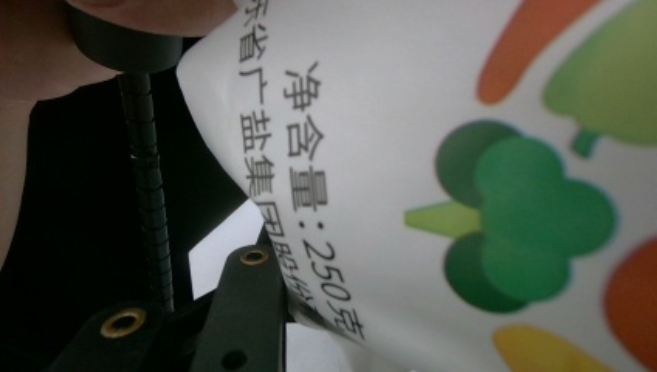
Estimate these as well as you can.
Query: Range to the point at (239, 320)? Tell me briefly.
Result: I'd say 7.0 centimetres.
Query: Camera distance of the point at (437, 61)? Tell me briefly.
Result: The point at (437, 61) sits about 4.7 centimetres away.
Query: In this picture, how far from the camera is the point at (316, 185)? Tell me briefly.
Result: Its depth is about 6.2 centimetres.
Query: What's the camera's distance to the point at (290, 82)? Tell me briefly.
Result: The point at (290, 82) sits about 6.2 centimetres away.
Query: The point at (471, 174) from the point at (284, 56), distance? Tell me briefly.
Result: Just about 3.9 centimetres.
Query: Determine the distance from the point at (316, 185) to the point at (437, 61). Tell me briefly.
Result: roughly 2.9 centimetres
